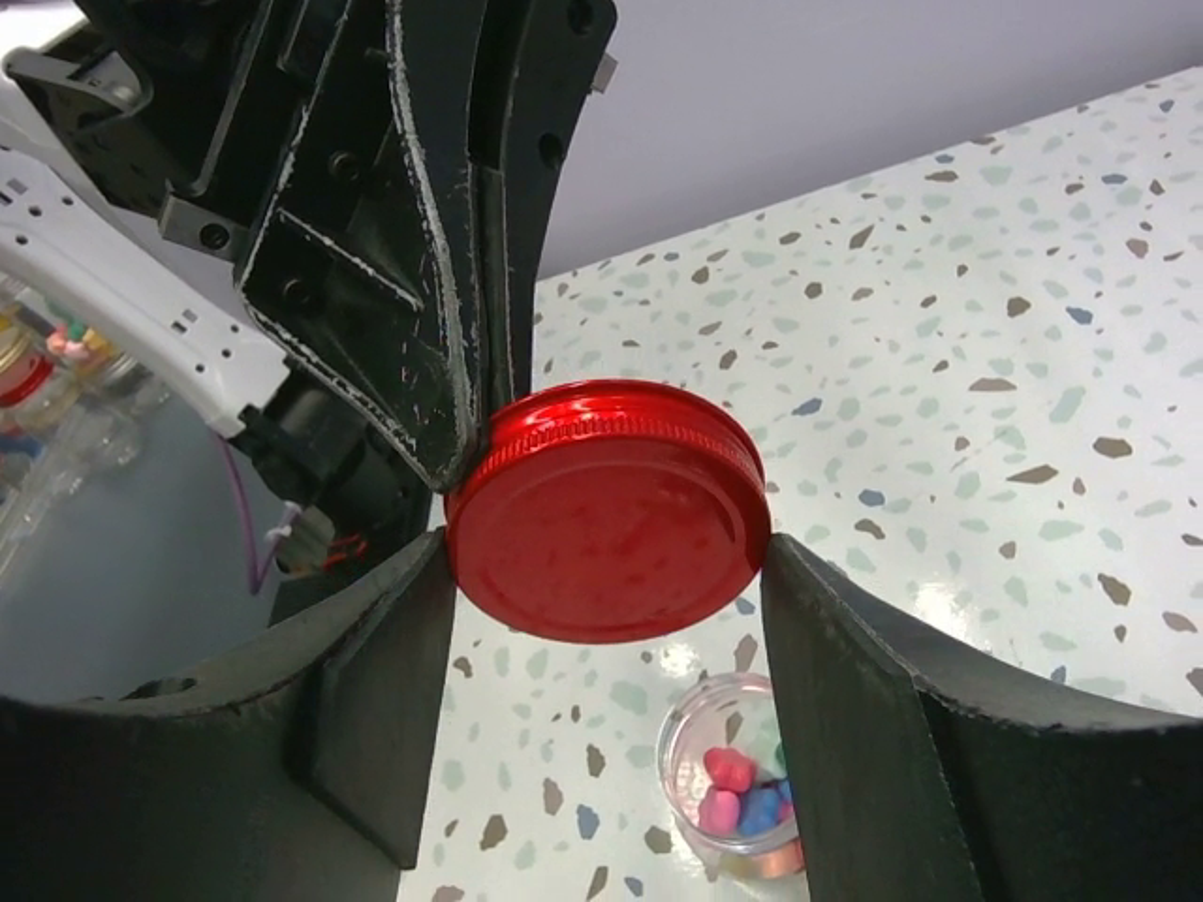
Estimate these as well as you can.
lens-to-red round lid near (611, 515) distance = 13.1 cm
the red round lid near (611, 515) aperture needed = 5.7 cm
